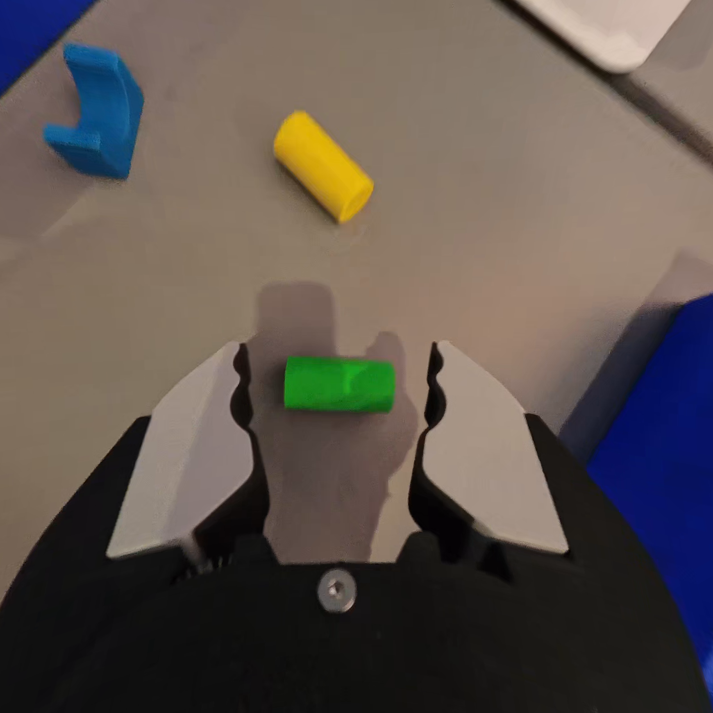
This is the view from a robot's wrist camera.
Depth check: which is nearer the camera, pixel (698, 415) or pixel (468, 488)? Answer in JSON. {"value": "pixel (468, 488)"}
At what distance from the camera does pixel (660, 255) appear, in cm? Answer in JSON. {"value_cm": 25.0}
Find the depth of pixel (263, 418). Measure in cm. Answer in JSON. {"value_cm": 20.2}
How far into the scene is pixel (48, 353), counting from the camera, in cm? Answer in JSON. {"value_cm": 19.0}
